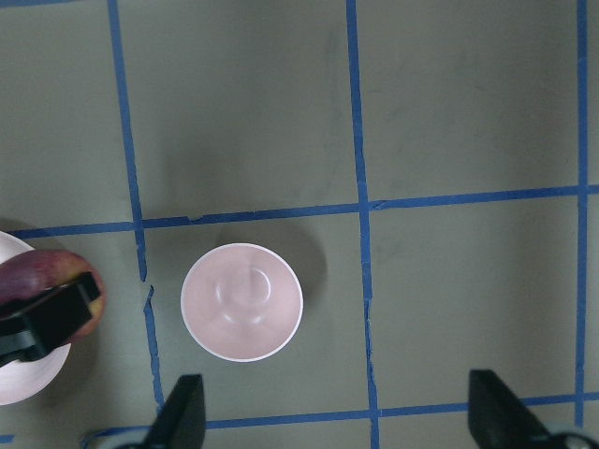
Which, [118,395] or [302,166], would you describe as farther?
[118,395]

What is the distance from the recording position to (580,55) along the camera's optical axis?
0.441 m

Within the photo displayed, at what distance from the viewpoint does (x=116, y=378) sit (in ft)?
1.596

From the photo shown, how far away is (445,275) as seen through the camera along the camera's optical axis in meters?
0.471

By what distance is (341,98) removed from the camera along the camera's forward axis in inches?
17.62

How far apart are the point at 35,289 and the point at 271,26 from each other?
321mm

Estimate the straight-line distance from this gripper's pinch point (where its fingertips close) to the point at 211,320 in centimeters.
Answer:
31.2

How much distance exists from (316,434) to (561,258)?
1.094ft

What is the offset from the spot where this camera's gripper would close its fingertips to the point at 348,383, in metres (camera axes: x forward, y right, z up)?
(0.327, 0.041, -0.120)

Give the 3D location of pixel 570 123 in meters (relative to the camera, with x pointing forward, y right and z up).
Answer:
(0.451, 0.281, 0.106)

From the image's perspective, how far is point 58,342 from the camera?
0.285 m

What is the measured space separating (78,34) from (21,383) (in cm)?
37.7

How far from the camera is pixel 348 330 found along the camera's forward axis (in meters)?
0.480

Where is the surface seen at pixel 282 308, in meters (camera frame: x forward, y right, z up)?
(0.458, -0.020, -0.087)

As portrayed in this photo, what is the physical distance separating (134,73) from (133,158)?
86 mm

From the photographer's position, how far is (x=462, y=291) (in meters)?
0.473

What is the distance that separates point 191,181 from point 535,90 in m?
0.369

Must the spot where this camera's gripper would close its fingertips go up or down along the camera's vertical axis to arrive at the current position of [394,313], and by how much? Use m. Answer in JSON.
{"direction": "down", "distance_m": 0.039}

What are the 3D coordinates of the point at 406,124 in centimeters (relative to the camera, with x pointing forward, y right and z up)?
(45.1, 11.0, 10.5)

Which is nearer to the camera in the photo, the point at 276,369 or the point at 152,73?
the point at 152,73

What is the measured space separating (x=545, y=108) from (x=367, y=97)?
18.5cm

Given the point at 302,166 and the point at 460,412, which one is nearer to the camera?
the point at 302,166

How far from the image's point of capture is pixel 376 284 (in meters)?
0.473

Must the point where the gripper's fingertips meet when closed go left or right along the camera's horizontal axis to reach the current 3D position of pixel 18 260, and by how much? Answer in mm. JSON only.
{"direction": "left", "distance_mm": 223}

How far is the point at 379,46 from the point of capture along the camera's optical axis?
1.445 ft
